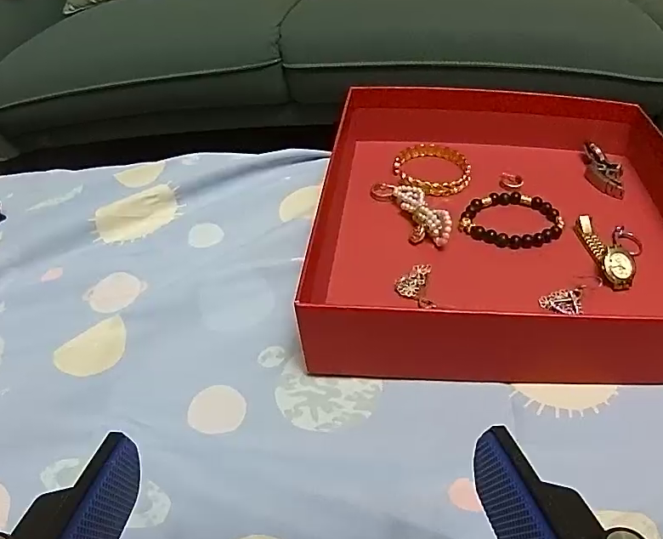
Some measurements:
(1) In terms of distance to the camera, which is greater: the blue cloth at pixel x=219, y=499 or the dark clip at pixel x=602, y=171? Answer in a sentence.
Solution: Of the blue cloth at pixel x=219, y=499 and the dark clip at pixel x=602, y=171, the one with the larger depth is the dark clip.
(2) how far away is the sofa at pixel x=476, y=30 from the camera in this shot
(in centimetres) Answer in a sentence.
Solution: In this image, the depth of the sofa at pixel x=476, y=30 is roughly 78.0 cm.
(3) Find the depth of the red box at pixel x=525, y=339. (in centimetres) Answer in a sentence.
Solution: Measured from the camera, the red box at pixel x=525, y=339 is 21.5 cm away.
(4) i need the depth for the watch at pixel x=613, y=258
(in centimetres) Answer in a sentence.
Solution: The watch at pixel x=613, y=258 sits 27.7 cm from the camera.
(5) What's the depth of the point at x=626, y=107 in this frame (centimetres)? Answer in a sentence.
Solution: Seen from the camera, the point at x=626, y=107 lies at a depth of 35.8 cm.
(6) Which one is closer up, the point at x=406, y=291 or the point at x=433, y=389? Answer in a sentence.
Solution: Looking at the point at x=406, y=291 and the point at x=433, y=389, what sits nearer the lens is the point at x=433, y=389.
